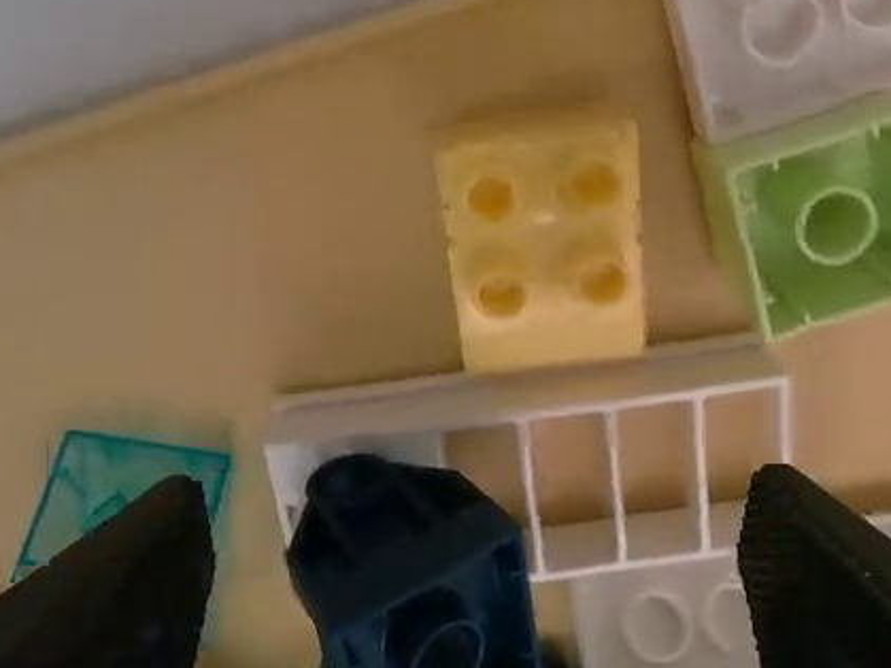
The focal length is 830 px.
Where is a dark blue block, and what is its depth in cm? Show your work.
Position in the image: (426, 592)
Edge pixels: (294, 586), (528, 586)
Size in pixels = 528 - 294 = 234 px
Actual size ≈ 3.7 cm
Depth = focal length * actual size / size in pixels = 830 * 3.7 / 234 = 13.1 cm
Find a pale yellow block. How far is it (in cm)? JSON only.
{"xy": [547, 241], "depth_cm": 13.8}
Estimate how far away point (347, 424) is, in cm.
15.7
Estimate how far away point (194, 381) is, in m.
0.165
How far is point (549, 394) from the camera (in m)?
0.157
